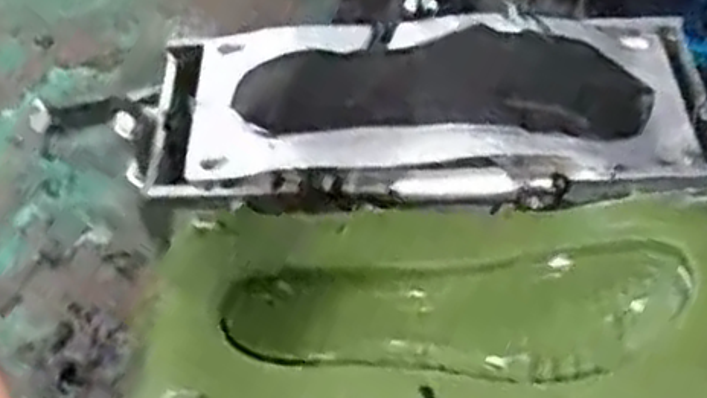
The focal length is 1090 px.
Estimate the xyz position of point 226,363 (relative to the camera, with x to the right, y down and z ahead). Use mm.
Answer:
(-77, 99, 656)

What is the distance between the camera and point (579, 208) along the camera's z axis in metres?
0.734

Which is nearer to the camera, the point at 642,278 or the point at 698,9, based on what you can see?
the point at 642,278

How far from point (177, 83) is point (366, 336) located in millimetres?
312

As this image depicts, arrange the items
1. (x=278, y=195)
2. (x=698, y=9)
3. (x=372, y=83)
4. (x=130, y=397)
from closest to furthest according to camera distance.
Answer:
(x=130, y=397) < (x=278, y=195) < (x=372, y=83) < (x=698, y=9)

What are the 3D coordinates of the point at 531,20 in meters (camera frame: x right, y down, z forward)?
(0.143, -0.143, 0.880)

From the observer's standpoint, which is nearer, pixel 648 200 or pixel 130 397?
pixel 130 397

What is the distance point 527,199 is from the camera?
74.8cm

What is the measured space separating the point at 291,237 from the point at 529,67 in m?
0.241

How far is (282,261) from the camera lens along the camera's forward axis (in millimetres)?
723

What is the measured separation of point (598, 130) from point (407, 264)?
0.580 feet

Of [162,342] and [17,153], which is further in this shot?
[17,153]

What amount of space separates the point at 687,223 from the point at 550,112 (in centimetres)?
14.0

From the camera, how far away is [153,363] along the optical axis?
0.642 m

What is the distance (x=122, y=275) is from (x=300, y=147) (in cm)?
17.5

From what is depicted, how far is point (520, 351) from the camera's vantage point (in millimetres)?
680

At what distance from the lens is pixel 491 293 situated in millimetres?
708

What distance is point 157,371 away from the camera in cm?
63.8

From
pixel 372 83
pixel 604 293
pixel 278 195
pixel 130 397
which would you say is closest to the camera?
pixel 130 397

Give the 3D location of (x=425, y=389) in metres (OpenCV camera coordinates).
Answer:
(0.042, 0.111, 0.632)

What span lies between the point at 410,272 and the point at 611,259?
131 millimetres

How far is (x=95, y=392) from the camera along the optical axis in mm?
633

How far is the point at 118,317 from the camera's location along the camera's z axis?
2.152 ft
